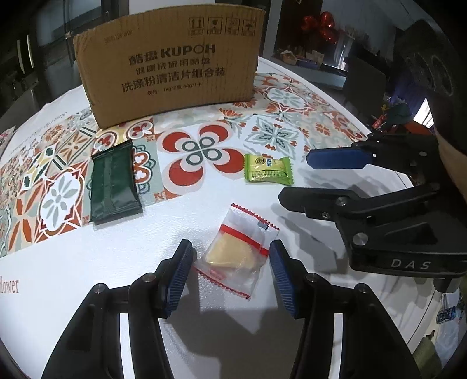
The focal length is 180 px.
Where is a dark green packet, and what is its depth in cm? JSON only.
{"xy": [112, 186], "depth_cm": 13.8}
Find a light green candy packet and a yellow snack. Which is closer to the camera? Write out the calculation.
Light green candy packet: at (268, 170), depth ≈ 15.8 cm
Yellow snack: at (238, 256), depth ≈ 11.8 cm
Comparison: 11.8 < 15.8
Closer to the camera: yellow snack
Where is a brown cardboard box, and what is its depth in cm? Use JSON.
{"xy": [169, 64], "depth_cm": 15.9}
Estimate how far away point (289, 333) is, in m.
0.096
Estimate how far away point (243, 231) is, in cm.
12.9
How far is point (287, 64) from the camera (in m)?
1.643
